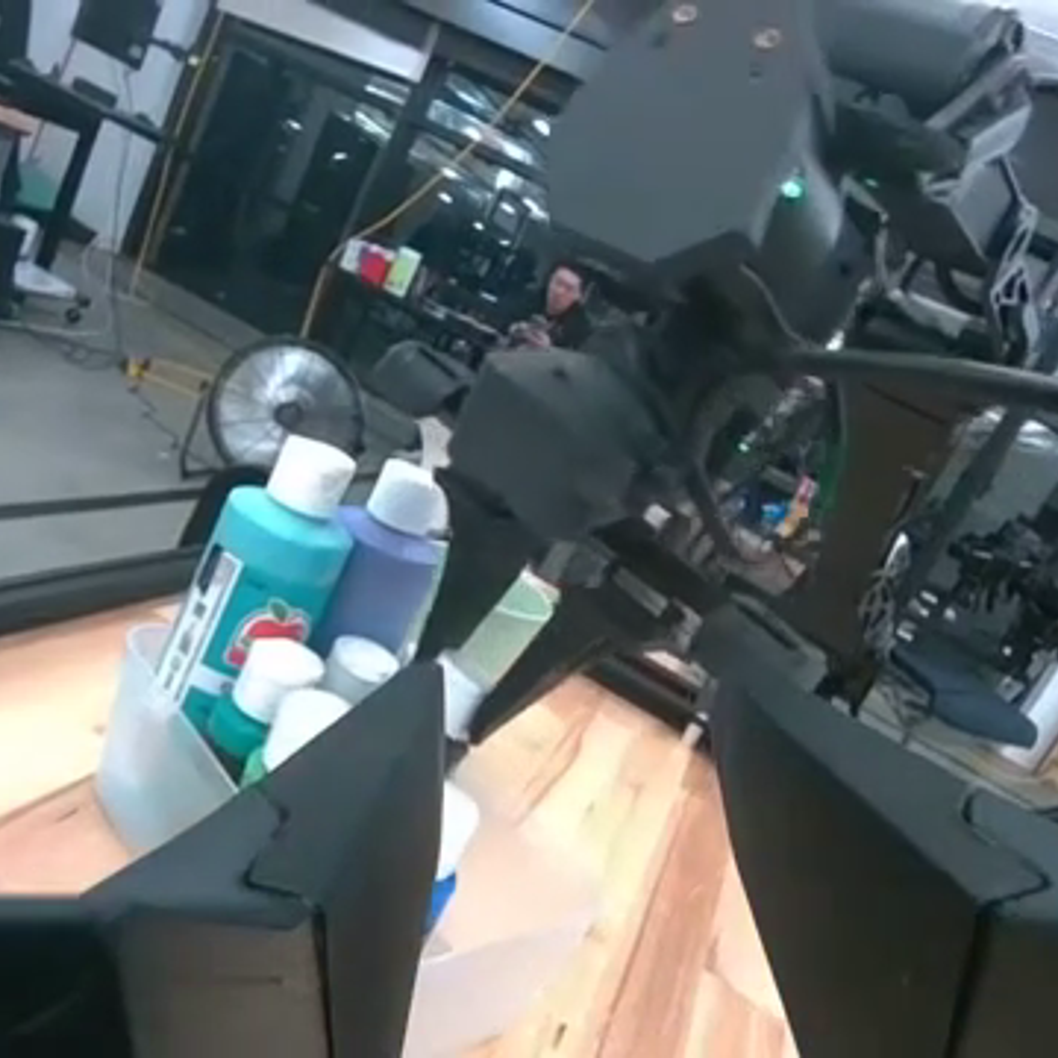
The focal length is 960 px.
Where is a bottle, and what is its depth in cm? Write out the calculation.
Pixel: (277, 553)
Edges: (200, 730), (322, 446)
Size in the image = sqrt((322 - 200)**2 + (730 - 446)**2) = 309 px
True size ~ 11.1 cm
Distance from the camera = focal length * true size / size in the image = 960 * 11.1 / 309 = 34.5 cm
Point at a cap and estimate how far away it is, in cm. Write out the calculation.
Pixel: (310, 480)
Edges: (293, 510), (326, 444)
Size in the image = sqrt((326 - 293)**2 + (510 - 444)**2) = 74 px
True size ~ 2.7 cm
Distance from the camera = focal length * true size / size in the image = 960 * 2.7 / 74 = 35.0 cm
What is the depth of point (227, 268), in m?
4.938
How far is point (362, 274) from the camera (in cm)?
460.6
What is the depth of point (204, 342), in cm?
490.5
